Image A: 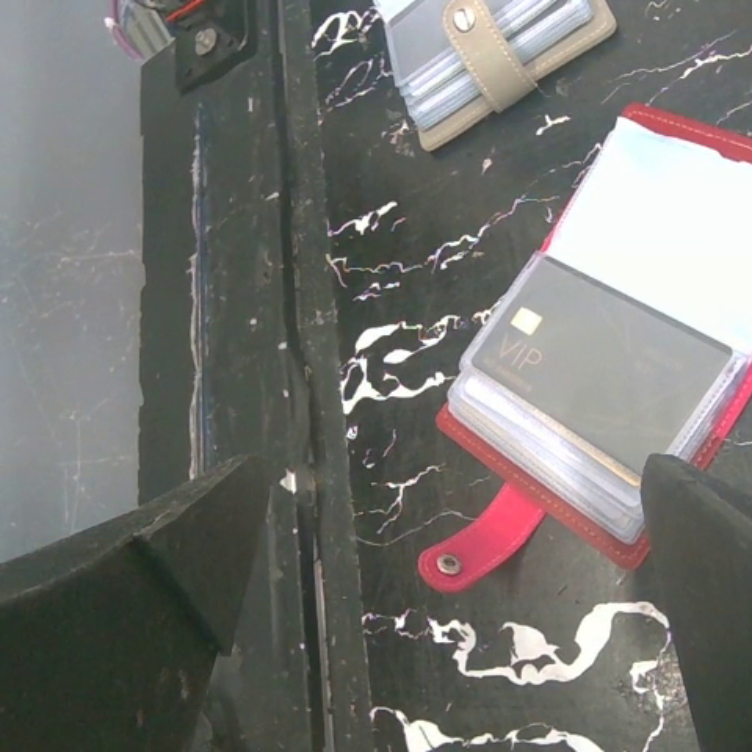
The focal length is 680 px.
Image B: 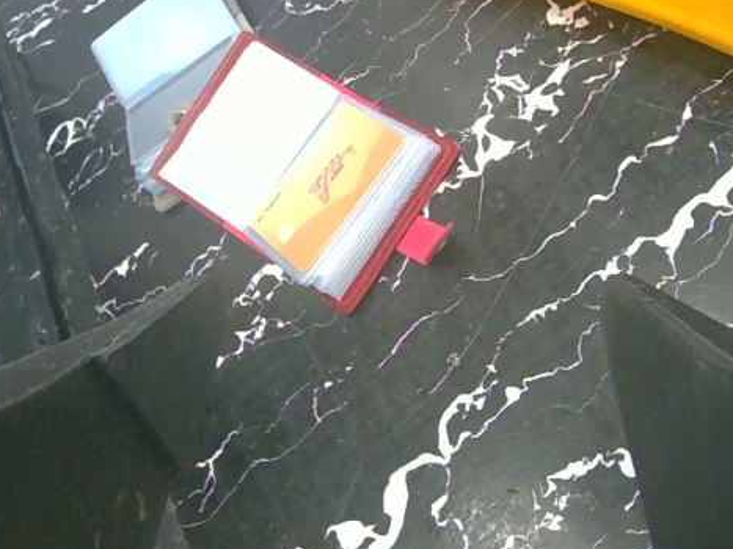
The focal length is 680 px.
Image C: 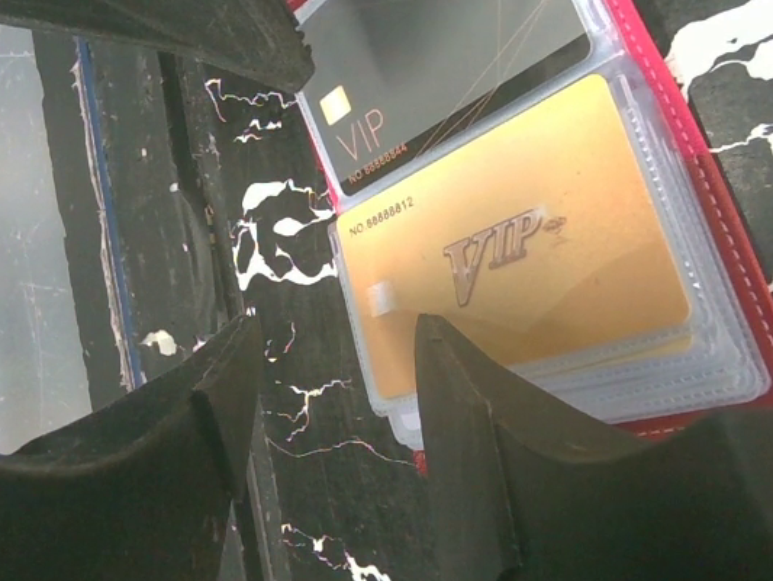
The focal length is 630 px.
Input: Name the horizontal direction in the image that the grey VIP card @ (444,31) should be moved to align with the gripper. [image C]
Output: Left
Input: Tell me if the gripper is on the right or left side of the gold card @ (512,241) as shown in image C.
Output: Left
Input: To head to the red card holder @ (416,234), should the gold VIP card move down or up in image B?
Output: Down
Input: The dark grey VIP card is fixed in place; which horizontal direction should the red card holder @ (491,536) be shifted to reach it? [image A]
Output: Right
